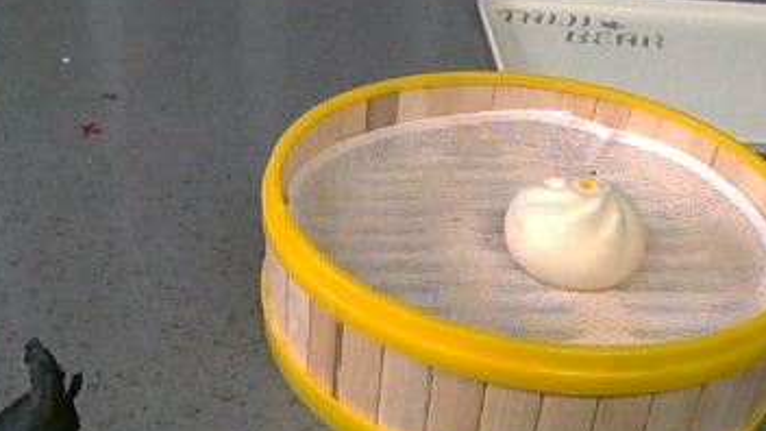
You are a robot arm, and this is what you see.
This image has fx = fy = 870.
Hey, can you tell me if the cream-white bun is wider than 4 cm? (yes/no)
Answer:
yes
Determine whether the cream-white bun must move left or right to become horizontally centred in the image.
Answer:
left
